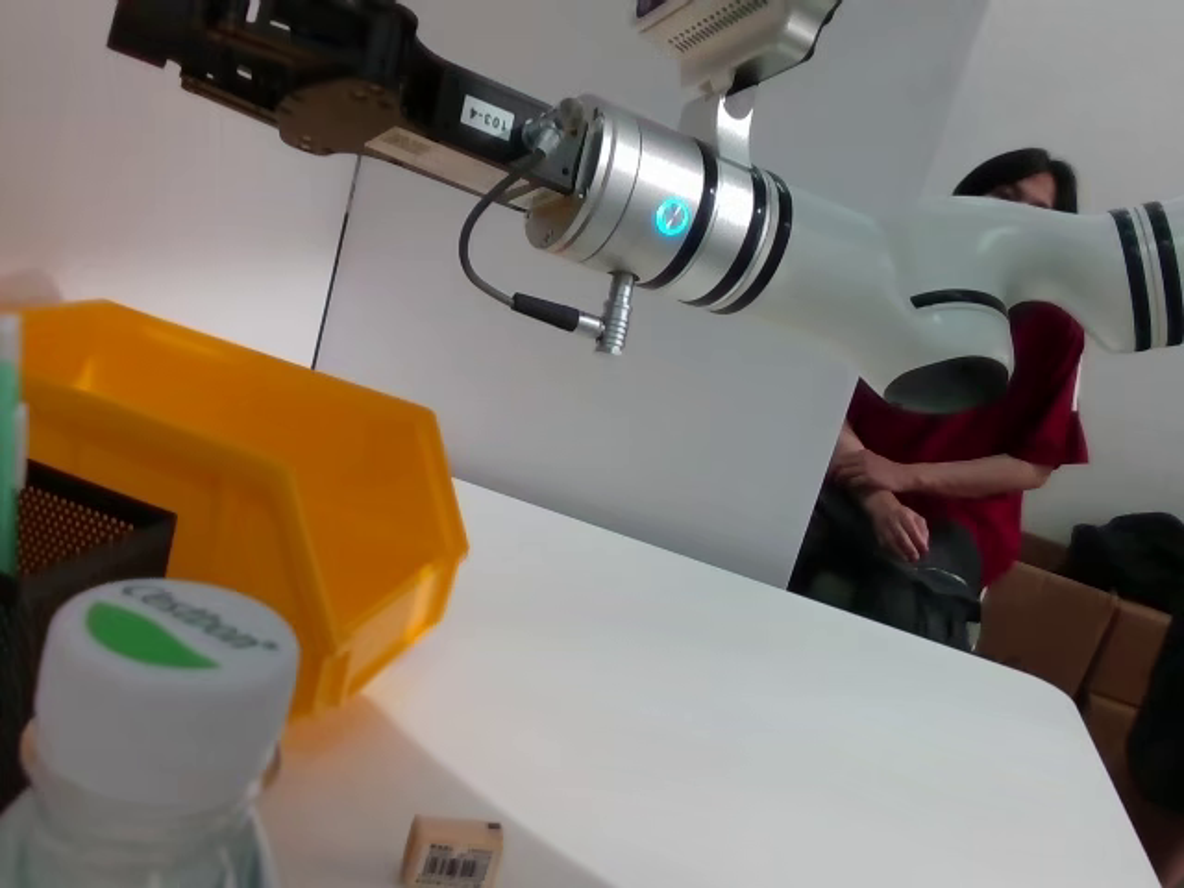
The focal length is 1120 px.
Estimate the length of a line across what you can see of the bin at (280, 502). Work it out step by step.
True size ~ 23.4 cm
Edge pixels: (97, 301), (427, 631)
Apparent size = sqrt((427 - 97)**2 + (631 - 301)**2) = 467 px
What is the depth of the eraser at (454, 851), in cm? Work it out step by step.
True size ~ 3.4 cm
Edge pixels: (404, 851), (502, 851)
Apparent size = 502 - 404 = 98 px
Distance from the camera = focal length * true size / apparent size = 1120 * 3.4 / 98 = 38.9 cm
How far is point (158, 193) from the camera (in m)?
0.625
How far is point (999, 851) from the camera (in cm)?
53.6
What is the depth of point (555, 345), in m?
0.857
